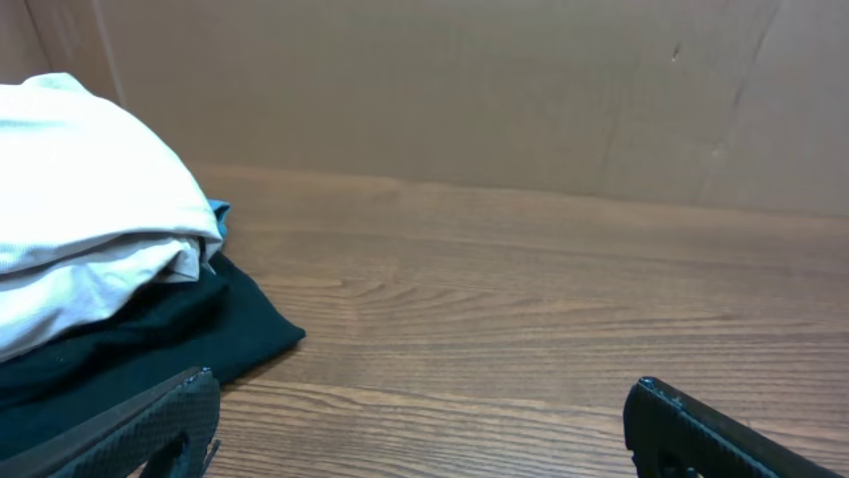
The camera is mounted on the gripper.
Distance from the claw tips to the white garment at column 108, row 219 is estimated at 234mm.
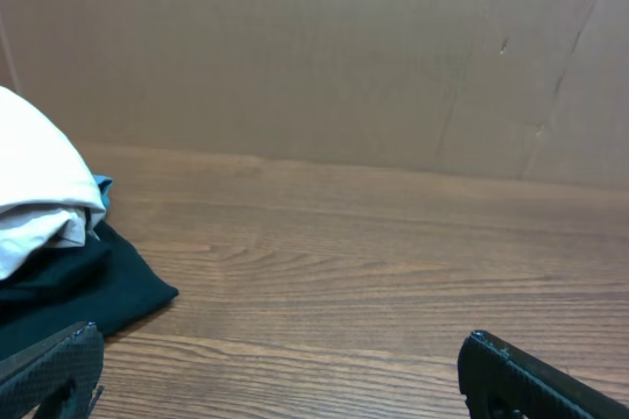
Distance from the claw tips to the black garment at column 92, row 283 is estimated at 247mm.
